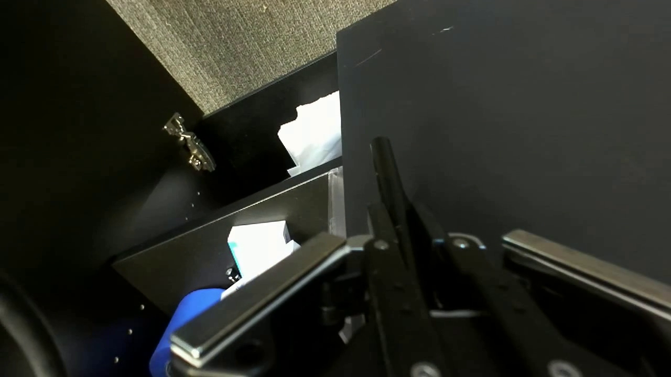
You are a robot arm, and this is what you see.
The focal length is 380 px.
**Question:** What's the range from the camera to pixel (181, 309)? A rough figure will do.
**Answer:** Seen from the camera, pixel (181, 309) lies at a depth of 17 in.

**Question:** Of pixel (93, 114) and pixel (635, 312), is the latter farther from the camera? Write 1 for yes and 0 for no.
**Answer:** 0

**Question:** In the actual world, pixel (306, 141) is how far from pixel (181, 309)? A rough figure will do.
**Answer:** distance from pixel (306, 141) to pixel (181, 309) is roughly 15 in

**Question:** When you look at this picture and think about how far things are from the camera, which would you say is nearer, pixel (147, 193) or pixel (400, 302)?
**Answer:** In this photo, of pixel (147, 193) and pixel (400, 302), the one closer to the camera is pixel (400, 302).

**Question:** what depth is pixel (17, 317) at
A rough figure will do.
**Answer:** The z-distance from the camera to pixel (17, 317) is 13 in.

**Question:** Distance of pixel (306, 141) from camera < 15 in? Write 1 for yes and 0 for no.
**Answer:** 0

**Question:** distance from pixel (400, 302) to pixel (17, 317)? A rough figure will do.
**Answer:** A string stretched from pixel (400, 302) to pixel (17, 317) would measure 14 in.

